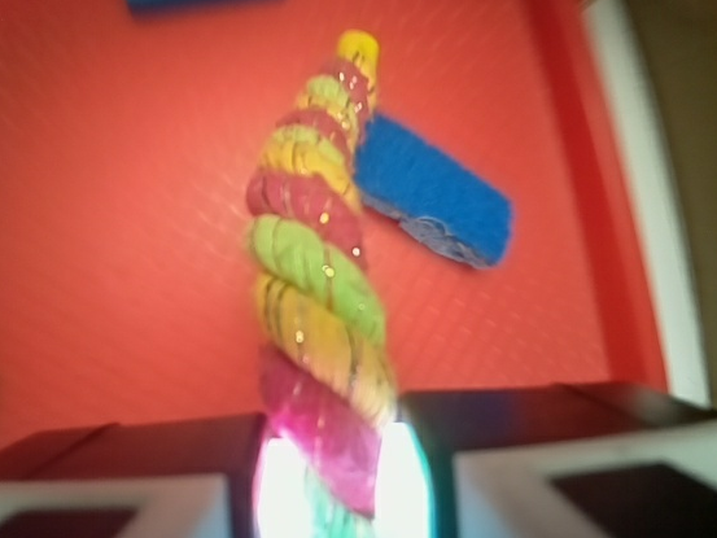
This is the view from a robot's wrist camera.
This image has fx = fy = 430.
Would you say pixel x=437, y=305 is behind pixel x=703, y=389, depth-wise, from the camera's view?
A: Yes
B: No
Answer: B
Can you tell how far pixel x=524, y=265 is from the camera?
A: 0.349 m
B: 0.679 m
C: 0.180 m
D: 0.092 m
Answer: C
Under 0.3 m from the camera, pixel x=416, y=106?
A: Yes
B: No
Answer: A
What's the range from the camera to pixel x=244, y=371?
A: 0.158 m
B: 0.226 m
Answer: A
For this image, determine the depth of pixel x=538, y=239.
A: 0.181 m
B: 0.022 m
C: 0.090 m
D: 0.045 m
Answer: A
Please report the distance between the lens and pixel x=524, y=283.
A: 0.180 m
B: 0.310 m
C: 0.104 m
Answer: A
